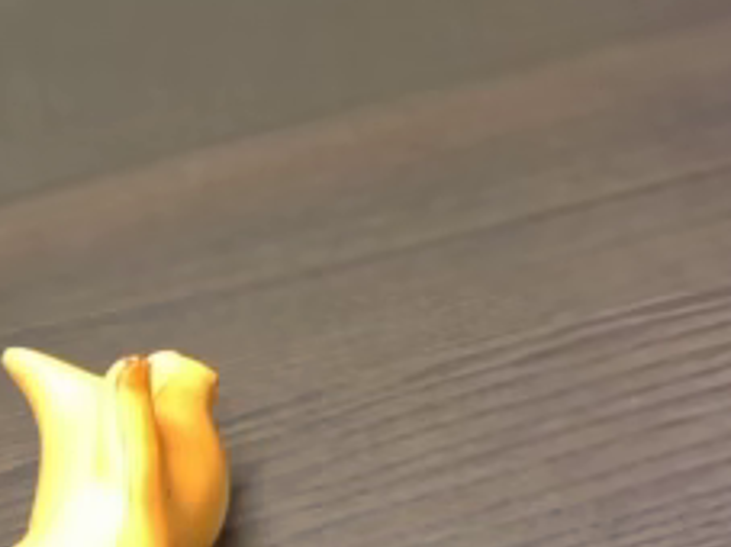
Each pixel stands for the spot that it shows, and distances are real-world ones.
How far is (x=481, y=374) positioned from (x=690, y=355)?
69 millimetres

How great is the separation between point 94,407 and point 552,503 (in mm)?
145

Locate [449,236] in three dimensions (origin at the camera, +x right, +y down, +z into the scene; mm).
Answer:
(35, -17, 491)

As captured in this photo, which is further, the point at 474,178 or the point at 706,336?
the point at 474,178

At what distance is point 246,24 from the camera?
1.936 feet

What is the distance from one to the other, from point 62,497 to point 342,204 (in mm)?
283

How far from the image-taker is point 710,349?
0.40m

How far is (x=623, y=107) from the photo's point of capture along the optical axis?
57.1cm

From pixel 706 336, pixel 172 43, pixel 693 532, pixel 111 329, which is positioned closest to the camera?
pixel 693 532

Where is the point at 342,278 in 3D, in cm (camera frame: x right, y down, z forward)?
(-1.2, 0.2, 47.4)

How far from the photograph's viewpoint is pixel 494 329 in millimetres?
427

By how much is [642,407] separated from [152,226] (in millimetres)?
268

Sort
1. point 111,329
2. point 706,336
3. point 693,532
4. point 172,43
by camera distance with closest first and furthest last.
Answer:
point 693,532, point 706,336, point 111,329, point 172,43

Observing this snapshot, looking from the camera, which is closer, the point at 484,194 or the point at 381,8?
the point at 484,194

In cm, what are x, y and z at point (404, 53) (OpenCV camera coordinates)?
(2.0, -12.8, 62.5)

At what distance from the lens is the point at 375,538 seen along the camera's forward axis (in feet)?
1.12

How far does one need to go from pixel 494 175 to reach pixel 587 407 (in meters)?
0.18

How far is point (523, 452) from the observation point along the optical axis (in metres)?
0.37

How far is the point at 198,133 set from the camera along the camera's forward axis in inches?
24.21

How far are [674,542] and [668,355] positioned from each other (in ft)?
0.29

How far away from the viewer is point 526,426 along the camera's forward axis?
14.85 inches

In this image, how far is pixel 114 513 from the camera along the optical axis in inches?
10.56

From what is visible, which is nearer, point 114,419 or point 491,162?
point 114,419
